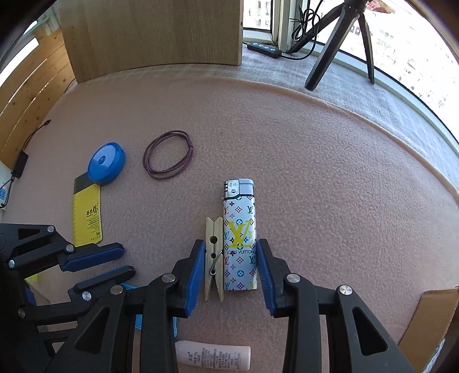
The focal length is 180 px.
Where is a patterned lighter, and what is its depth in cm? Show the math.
Position in the image: (239, 223)
Edges: (224, 234), (256, 234)
Size in pixels = 256 - 224 = 32 px
True size ≈ 2.2 cm
Depth = focal length * true size / size in pixels = 180 * 2.2 / 32 = 12.4 cm
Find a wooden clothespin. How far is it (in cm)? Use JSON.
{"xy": [214, 228], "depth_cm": 12.7}
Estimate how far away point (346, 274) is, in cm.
11.1
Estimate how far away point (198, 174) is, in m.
0.150
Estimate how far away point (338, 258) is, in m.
0.116
